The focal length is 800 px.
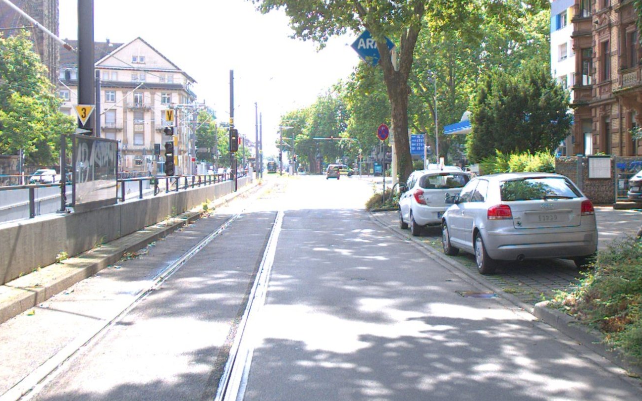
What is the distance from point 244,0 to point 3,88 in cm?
4493

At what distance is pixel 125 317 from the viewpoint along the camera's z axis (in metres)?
8.40

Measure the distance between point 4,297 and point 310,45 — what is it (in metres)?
29.8

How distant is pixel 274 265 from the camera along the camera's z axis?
504 inches

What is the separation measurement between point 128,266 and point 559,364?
7.94 m

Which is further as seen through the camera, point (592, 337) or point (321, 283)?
point (321, 283)

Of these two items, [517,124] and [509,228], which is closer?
[509,228]

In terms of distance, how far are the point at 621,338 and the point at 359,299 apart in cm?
352

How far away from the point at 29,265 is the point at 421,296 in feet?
16.6

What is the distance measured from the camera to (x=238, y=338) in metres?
7.30

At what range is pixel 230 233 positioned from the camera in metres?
19.1

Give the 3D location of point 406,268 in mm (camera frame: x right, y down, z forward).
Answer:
(1354, 1009, 12626)

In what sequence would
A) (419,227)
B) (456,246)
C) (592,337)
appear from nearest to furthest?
(592,337), (456,246), (419,227)

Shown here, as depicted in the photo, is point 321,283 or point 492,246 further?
point 492,246

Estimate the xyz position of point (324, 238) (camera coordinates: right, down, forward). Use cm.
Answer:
(8, 80, 1785)

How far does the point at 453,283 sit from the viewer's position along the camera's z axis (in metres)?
11.1

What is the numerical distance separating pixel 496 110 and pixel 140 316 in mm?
33882

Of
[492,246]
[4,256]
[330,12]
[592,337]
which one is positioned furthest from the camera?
[330,12]

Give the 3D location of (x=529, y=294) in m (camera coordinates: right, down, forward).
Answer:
(2.58, 1.11, 9.94)

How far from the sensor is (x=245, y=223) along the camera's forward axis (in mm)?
22895

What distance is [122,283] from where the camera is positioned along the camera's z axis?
1089 cm

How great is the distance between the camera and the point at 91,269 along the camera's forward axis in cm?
1152

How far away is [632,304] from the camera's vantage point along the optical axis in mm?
7080
